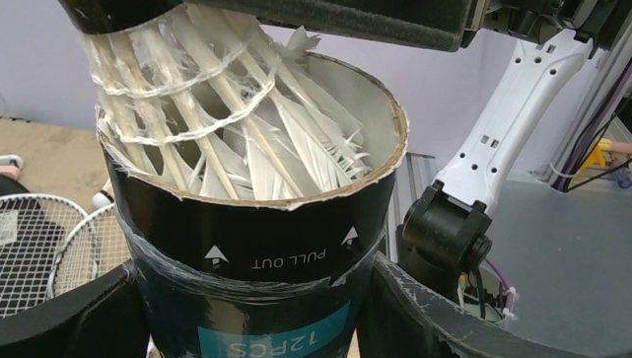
closest to cam between the surface at (69,130) and the tube at pixel (259,321)? -> tube at pixel (259,321)
distance camera the surface at (25,112)
Use centimeters. Digits only. -> 80.0
For this photo, is the surface at (63,349) or the surface at (599,204) closer to the camera? -> surface at (63,349)
